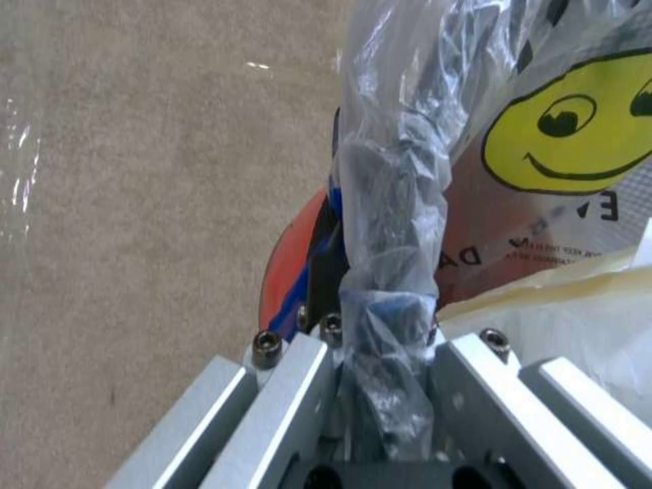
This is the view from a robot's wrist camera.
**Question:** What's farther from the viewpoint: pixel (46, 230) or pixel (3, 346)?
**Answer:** Pixel (46, 230).

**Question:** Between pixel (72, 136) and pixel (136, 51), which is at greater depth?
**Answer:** Pixel (136, 51).

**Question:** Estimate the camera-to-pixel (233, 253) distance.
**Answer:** 51.0 centimeters.

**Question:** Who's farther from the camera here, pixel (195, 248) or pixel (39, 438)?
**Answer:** Pixel (195, 248).

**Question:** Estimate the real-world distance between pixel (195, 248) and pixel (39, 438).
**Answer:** 23.4 centimeters.

